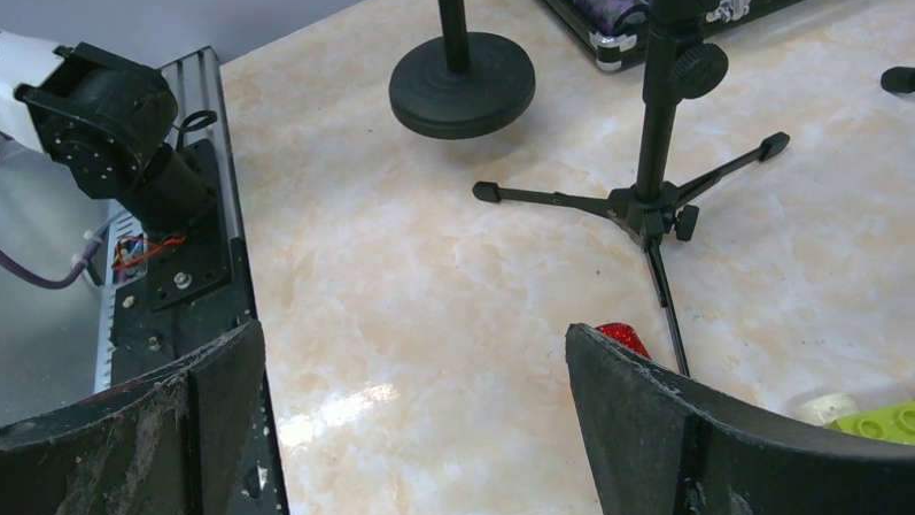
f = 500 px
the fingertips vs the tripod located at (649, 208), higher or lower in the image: lower
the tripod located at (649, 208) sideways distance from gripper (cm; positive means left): -13.3
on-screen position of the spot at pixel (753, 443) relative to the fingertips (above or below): below
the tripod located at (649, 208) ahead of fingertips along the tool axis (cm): 13.2
